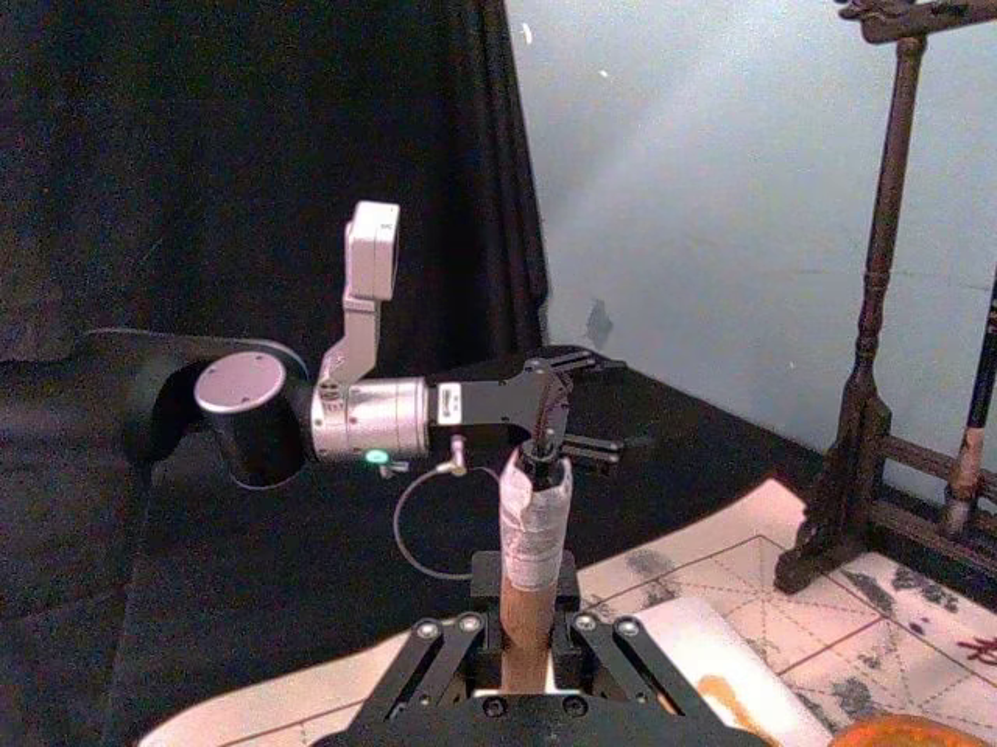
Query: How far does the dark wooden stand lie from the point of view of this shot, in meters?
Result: 0.405 m
